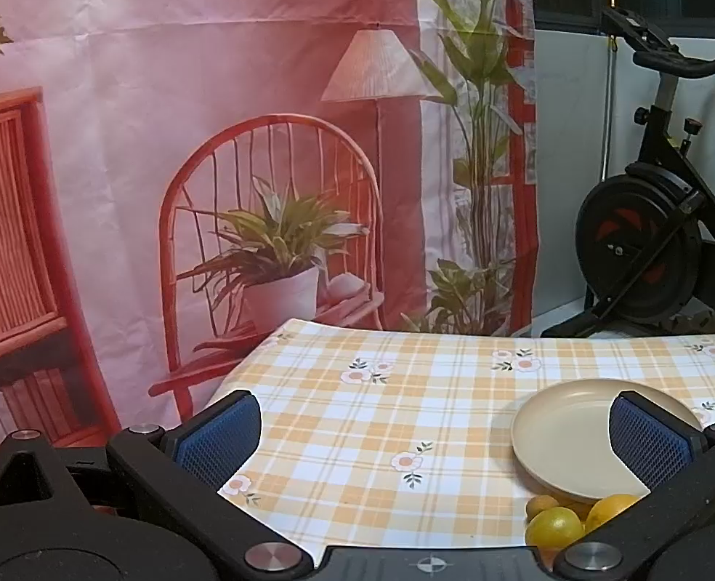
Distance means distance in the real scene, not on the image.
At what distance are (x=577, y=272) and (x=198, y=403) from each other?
5.000ft

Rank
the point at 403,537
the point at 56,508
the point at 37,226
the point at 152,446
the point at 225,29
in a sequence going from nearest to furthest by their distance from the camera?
the point at 56,508, the point at 152,446, the point at 403,537, the point at 37,226, the point at 225,29

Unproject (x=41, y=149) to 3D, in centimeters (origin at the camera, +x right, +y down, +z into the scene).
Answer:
(-39.0, -16.3, 56.4)

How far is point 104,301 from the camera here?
67.3 centimetres

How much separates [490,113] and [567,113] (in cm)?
74.3

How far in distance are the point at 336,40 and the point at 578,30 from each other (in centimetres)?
126.0

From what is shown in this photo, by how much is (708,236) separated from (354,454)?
1330 millimetres

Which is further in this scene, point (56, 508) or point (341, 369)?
point (341, 369)

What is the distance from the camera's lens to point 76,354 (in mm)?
658

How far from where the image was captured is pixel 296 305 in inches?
34.81

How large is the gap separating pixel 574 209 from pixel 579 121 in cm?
30.9

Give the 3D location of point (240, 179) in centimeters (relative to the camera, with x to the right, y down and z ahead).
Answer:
(-17.3, -15.8, 76.7)

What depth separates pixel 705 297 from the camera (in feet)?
4.464

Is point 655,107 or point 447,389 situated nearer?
point 447,389

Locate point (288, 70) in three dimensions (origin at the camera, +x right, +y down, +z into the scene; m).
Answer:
(-0.111, -0.325, 0.765)

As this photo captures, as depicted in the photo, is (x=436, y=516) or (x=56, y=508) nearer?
(x=56, y=508)

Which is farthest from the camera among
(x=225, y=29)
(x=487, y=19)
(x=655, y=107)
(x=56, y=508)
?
(x=655, y=107)

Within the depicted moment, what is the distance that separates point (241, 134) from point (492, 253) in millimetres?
663

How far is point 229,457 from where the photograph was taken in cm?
12.9

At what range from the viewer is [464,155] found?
1067 mm

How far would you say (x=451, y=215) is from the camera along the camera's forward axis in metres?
1.087

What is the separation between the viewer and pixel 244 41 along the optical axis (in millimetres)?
707

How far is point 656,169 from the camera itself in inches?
53.86
